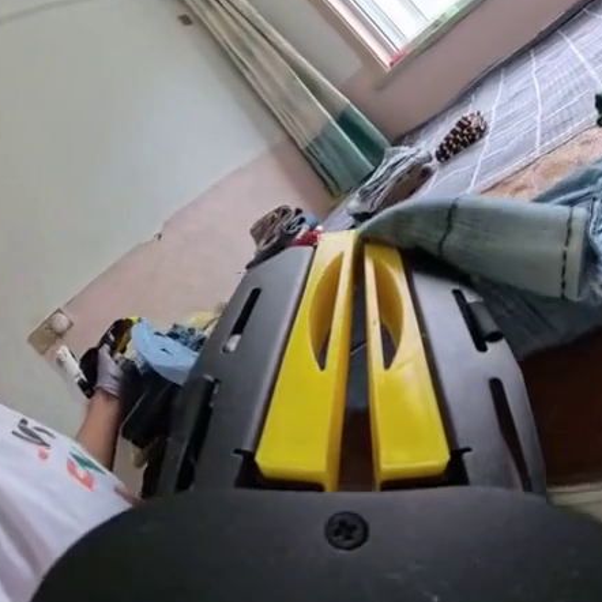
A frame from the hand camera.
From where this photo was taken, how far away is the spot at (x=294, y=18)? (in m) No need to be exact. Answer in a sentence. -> The distance from the camera to the spot at (x=294, y=18) is 2.6 m.
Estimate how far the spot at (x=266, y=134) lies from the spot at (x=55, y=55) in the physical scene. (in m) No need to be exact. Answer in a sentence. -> The estimated distance from the spot at (x=266, y=134) to the spot at (x=55, y=55) is 1.8 m.
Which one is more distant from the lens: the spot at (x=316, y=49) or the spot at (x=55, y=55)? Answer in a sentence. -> In terms of distance to the camera, between the spot at (x=316, y=49) and the spot at (x=55, y=55) the larger belongs to the spot at (x=316, y=49).
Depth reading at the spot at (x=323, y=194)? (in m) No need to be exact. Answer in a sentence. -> From the lens, the spot at (x=323, y=194) is about 3.2 m away.
